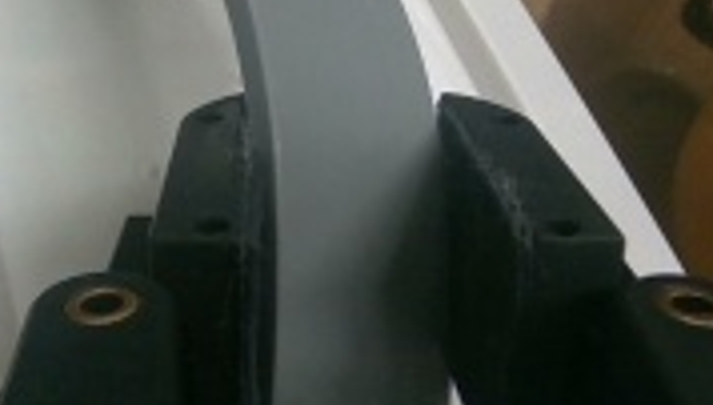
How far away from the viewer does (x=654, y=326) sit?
0.240 feet

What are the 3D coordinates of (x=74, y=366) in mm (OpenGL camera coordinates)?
(-21, -12, -64)

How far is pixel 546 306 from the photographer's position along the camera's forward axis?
7.9cm

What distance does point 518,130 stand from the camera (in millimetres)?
98

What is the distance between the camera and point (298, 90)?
0.296ft

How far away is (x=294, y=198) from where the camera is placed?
8.6 cm

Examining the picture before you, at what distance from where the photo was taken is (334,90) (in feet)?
0.305

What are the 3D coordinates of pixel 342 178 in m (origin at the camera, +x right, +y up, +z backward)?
(-0.002, 0.003, -0.090)

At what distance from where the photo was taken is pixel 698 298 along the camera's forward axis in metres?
0.078

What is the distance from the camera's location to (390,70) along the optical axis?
0.323ft

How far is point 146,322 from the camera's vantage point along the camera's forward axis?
70 millimetres

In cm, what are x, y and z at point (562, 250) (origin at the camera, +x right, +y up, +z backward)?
(1.8, -0.4, -7.8)
